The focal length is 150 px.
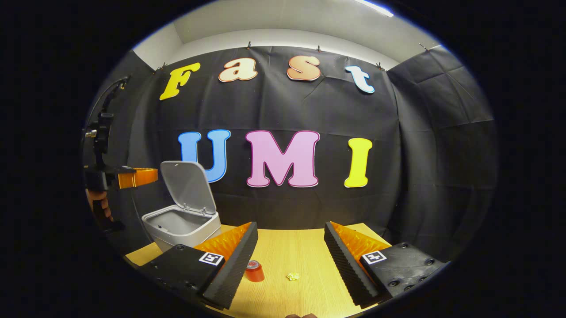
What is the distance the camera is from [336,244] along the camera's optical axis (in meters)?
0.092

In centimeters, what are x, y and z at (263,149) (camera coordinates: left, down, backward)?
(9.8, -7.5, -65.5)

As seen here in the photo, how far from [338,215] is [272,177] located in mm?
470

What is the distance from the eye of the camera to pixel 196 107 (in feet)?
2.007

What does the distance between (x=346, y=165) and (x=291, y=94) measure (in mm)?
508

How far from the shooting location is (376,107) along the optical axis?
680mm

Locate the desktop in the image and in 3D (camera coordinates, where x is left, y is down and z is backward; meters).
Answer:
(305,256), at (-0.094, 0.471, -0.492)

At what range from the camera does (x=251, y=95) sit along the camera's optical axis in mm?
635

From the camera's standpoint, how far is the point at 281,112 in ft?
2.134

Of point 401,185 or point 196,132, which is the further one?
point 401,185

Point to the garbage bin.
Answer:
(182, 224)

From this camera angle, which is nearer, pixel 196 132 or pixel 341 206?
pixel 196 132

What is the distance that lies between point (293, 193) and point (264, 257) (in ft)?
1.281

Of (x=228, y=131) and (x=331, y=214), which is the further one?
(x=331, y=214)

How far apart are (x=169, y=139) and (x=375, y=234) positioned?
1337 mm

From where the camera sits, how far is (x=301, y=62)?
65.1 cm

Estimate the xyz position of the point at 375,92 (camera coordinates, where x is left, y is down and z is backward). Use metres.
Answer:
(-0.604, -0.529, -0.676)

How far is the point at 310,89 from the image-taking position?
25.75 inches

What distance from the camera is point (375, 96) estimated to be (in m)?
0.677
